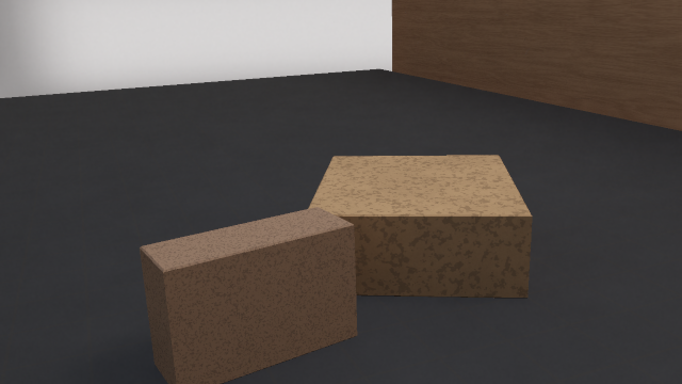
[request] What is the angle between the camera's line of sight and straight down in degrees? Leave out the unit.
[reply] 73
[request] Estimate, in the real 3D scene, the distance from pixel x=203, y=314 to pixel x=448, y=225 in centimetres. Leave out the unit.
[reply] 14.9
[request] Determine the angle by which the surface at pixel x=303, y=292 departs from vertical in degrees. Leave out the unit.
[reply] 0
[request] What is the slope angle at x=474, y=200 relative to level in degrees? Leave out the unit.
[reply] 0
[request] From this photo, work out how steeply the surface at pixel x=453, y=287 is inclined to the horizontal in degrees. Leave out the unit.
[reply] 90
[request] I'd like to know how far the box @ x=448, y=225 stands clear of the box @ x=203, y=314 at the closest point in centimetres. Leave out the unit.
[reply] 2.0
